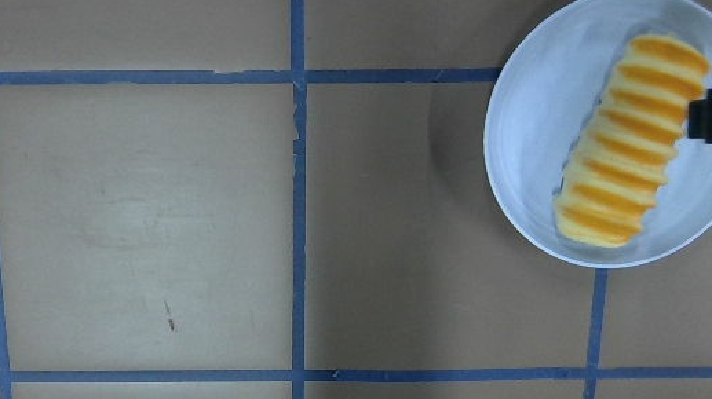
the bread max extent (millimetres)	151
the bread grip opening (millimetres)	62
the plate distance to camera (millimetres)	478
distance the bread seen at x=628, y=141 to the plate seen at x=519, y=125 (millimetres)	74
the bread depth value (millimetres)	442
